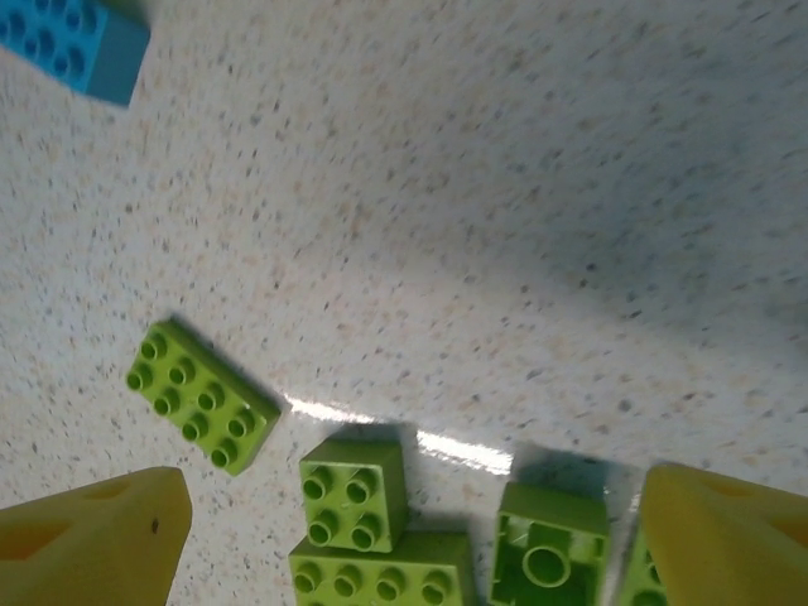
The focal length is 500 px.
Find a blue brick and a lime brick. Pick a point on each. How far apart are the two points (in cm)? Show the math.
Blue brick: at (77, 41), depth ≈ 17.7 cm
Lime brick: at (220, 413), depth ≈ 19.2 cm
Gap across the image ≈ 14.5 cm
Depth gap = 19.2 − 17.7 = 1.5 cm
Total distance = √(gap across the image² + depth gap²) = √(14.5² + 1.5²) = 14.6 cm
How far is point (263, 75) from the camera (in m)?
0.18
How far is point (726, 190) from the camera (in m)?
0.14
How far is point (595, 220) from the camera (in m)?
0.15
